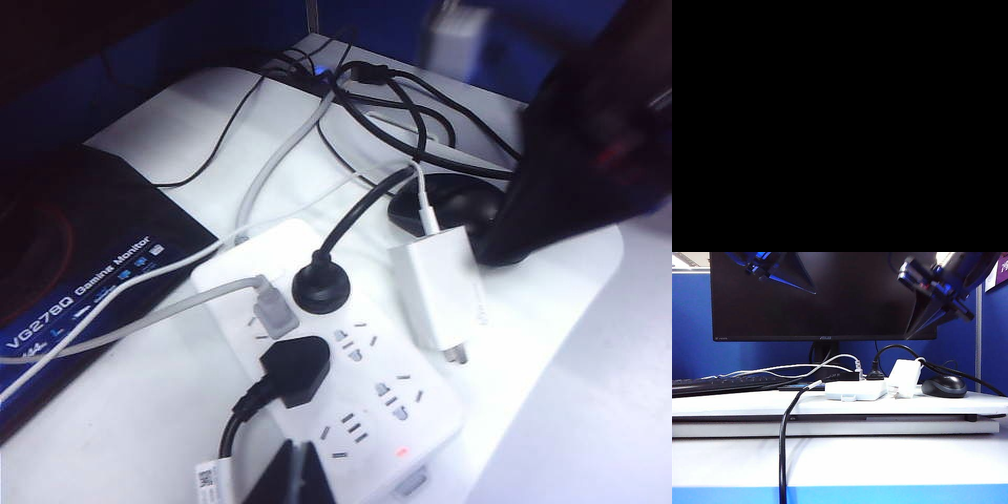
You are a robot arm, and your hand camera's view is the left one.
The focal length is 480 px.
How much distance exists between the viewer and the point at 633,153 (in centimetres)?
18.4

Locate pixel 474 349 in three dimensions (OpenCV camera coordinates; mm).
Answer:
(86, 64, 317)

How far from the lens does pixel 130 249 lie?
36.8cm

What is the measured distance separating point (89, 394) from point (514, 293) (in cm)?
29.6

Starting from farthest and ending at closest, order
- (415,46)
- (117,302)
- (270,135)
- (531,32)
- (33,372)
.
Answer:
(415,46), (270,135), (117,302), (33,372), (531,32)

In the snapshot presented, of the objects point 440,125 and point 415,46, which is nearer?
point 440,125

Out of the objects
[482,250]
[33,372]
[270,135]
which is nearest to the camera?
[482,250]

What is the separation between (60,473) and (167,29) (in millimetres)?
431

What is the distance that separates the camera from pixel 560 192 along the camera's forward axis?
0.22 metres

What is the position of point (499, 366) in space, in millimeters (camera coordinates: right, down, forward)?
(100, 73, 309)

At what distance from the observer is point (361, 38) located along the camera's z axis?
2.235 feet

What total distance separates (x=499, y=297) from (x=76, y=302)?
30.0 cm

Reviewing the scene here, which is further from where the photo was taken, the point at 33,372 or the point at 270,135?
the point at 270,135

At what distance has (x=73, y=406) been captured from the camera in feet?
1.01

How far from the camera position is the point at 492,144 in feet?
1.75

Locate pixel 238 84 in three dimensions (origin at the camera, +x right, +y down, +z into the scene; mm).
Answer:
(-116, -184, 522)

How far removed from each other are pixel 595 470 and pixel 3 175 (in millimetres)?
520

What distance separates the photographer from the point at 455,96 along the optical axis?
598mm

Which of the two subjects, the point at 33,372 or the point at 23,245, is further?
the point at 23,245

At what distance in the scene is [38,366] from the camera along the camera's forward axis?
301 mm

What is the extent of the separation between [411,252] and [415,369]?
0.227 feet

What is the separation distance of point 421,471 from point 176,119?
40.2 cm

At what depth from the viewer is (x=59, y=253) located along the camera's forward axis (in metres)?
0.36
